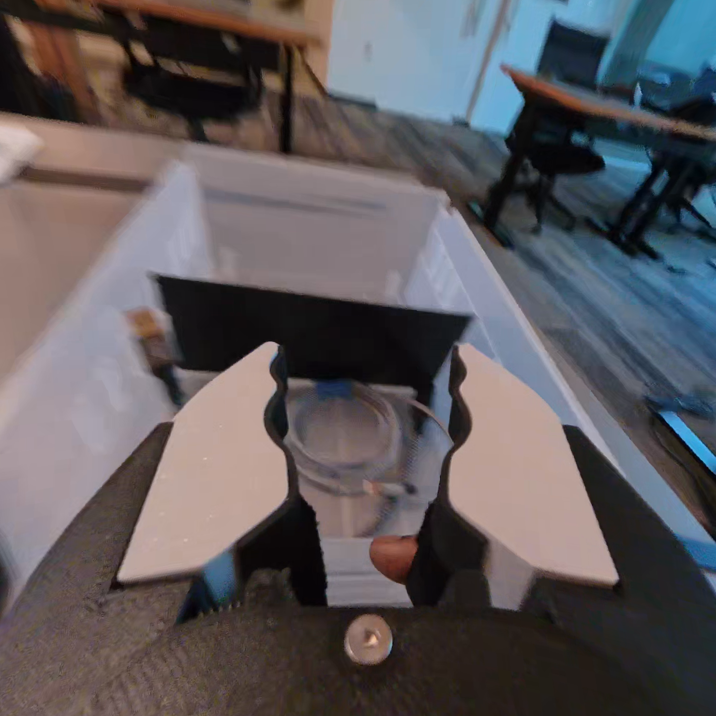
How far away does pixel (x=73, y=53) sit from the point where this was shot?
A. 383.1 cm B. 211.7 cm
B
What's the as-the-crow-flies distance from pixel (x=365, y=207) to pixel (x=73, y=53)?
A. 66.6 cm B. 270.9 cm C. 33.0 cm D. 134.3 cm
B
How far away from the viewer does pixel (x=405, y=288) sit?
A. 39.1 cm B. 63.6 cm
A
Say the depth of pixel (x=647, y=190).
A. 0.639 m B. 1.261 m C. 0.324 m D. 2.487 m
D
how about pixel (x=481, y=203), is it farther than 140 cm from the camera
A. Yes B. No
A
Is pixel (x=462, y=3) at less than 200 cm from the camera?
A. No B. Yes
A
